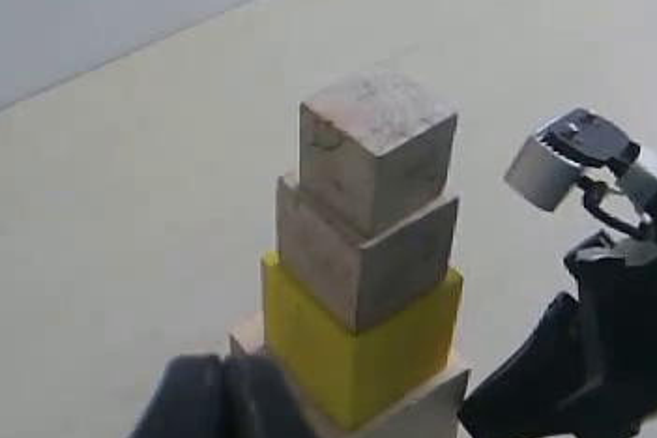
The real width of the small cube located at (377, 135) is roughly 58 mm.
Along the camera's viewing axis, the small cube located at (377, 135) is 308 mm out.
